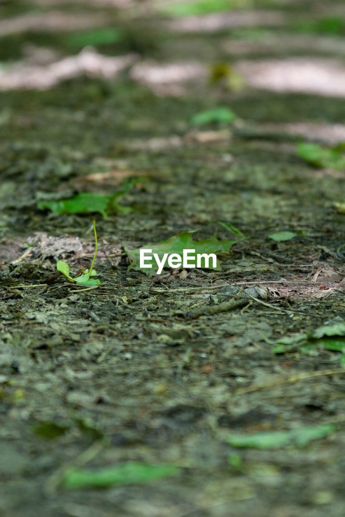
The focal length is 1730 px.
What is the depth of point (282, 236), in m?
1.429
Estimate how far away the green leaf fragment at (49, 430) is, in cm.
117.1
